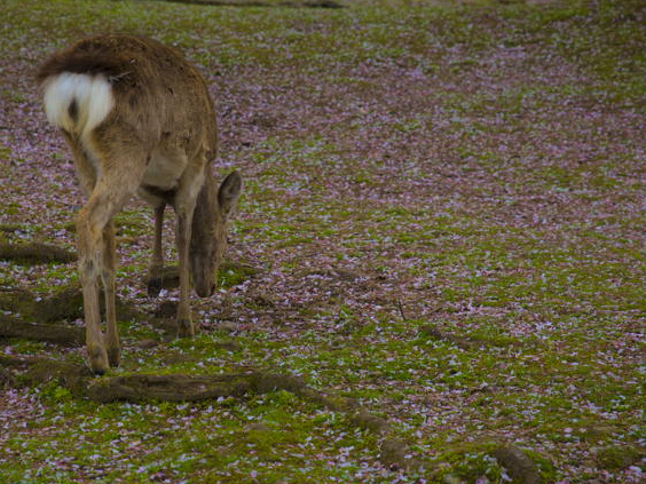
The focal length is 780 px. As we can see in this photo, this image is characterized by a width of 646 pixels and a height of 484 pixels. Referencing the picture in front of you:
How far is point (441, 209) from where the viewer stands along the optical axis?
11.5 meters

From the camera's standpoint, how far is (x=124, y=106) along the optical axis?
19.7ft

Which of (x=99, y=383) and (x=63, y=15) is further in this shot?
(x=63, y=15)

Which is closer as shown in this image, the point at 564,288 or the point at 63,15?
the point at 564,288

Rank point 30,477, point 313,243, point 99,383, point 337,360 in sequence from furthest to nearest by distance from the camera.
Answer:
point 313,243 → point 337,360 → point 99,383 → point 30,477

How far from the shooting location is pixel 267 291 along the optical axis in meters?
8.22

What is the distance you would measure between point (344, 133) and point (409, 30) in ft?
22.3

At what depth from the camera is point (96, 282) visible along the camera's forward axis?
18.6ft

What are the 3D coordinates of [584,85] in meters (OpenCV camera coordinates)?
(5.43, -3.30, 17.29)

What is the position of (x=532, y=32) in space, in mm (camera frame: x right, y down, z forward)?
(5096, -5180, 20163)

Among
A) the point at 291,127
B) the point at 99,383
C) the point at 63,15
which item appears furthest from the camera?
the point at 63,15

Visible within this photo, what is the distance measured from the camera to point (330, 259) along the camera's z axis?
9.19m

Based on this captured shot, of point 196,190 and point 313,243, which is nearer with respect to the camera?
point 196,190

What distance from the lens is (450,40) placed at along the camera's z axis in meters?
20.0

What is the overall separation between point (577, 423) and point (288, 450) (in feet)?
6.36

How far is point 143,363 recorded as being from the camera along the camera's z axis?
625 cm

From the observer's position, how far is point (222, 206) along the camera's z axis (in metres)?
7.98

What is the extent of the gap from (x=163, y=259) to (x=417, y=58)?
12.0 m

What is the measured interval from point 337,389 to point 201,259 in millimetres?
2344

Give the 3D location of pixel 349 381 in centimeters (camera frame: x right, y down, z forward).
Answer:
(20, 109, 618)

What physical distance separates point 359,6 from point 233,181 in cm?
1585

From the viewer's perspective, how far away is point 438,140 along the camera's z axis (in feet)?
48.4

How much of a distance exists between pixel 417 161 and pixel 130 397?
360 inches
